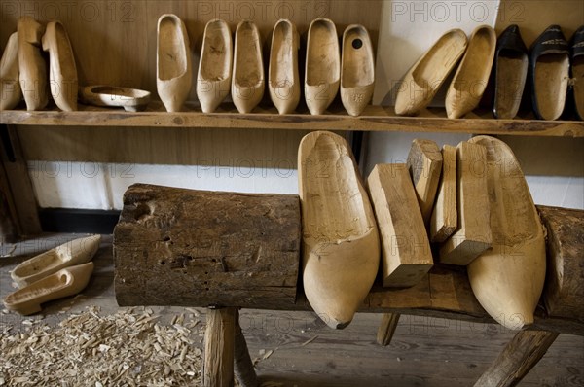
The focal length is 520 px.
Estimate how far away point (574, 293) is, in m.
0.794
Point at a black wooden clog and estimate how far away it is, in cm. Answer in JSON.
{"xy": [549, 73], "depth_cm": 145.3}
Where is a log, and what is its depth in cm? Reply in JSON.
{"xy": [206, 248], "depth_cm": 80.3}
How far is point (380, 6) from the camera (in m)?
1.435
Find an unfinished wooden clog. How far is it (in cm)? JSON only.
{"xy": [335, 228], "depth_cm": 88.8}
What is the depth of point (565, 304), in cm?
80.1
